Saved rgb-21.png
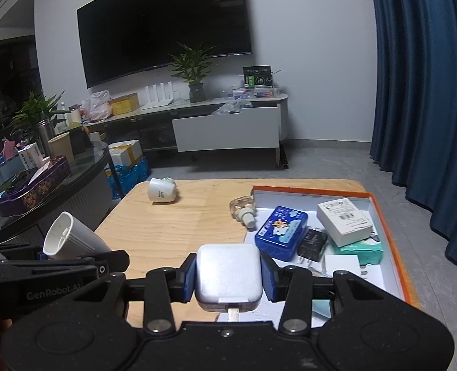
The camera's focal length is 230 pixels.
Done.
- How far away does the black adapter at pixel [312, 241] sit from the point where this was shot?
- 30.7cm
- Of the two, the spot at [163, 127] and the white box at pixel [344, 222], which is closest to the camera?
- the white box at pixel [344, 222]
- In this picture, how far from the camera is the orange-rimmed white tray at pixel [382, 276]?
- 25.1cm
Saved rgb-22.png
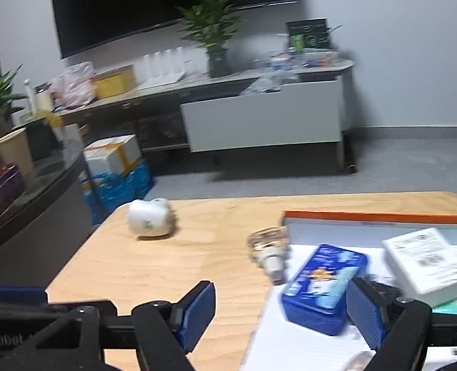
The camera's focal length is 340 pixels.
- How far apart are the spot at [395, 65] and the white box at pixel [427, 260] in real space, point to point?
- 140.7cm
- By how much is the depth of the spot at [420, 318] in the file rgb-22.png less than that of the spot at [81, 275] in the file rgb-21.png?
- 2.4cm
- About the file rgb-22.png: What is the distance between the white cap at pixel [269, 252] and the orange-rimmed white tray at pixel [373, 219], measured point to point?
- 11.7cm
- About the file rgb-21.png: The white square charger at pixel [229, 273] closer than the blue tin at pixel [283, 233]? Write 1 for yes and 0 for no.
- 1
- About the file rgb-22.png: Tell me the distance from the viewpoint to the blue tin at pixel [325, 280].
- 28.4cm
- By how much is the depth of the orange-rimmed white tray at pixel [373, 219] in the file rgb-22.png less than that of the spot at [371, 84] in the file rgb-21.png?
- 96.5cm
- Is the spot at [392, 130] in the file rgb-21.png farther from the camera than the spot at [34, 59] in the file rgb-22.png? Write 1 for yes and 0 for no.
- 0
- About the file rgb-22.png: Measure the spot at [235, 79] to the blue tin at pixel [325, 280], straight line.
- 111.2cm
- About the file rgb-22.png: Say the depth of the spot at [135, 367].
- 27.5cm
